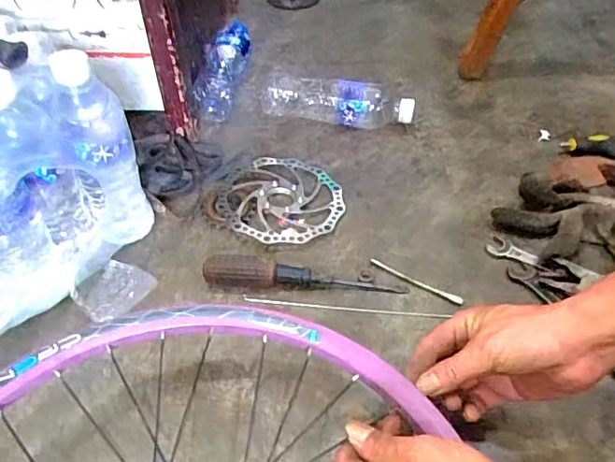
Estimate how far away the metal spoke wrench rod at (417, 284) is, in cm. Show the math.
Edge pixels: (369, 261), (463, 303)
Real span ≈ 11.1 cm
Span in the image = √((463 − 369)² + (303 − 261)²) = 103 px
Focal length ≈ 530 px
Depth = focal length × real span / span in the image = 530 × 11.1 / 103 = 57.1 cm
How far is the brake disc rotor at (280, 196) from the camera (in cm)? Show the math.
Edge pixels: (213, 205), (345, 205)
Real span ≈ 16.2 cm
Span in the image = 345 − 213 = 132 px
Depth = focal length × real span / span in the image = 530 × 16.2 / 132 = 65.0 cm
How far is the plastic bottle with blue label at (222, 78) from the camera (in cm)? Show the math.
Edge pixels: (241, 21), (202, 119)
Real span ≈ 16.2 cm
Span in the image = √((241 − 202)² + (119 − 21)²) = 105 px
Depth = focal length × real span / span in the image = 530 × 16.2 / 105 = 81.8 cm
